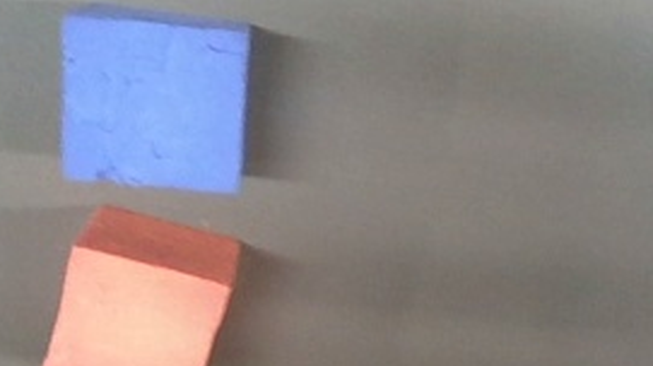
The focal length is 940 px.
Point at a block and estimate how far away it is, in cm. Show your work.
Pixel: (150, 282)
Edges: (62, 297), (216, 335)
Size in the image = √((216 - 62)² + (335 - 297)²) = 159 px
True size ≈ 5.8 cm
Distance from the camera = focal length × true size / size in the image = 940 × 5.8 / 159 = 34.3 cm
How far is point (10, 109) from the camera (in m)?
0.377
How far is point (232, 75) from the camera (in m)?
0.333
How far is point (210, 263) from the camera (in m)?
0.377
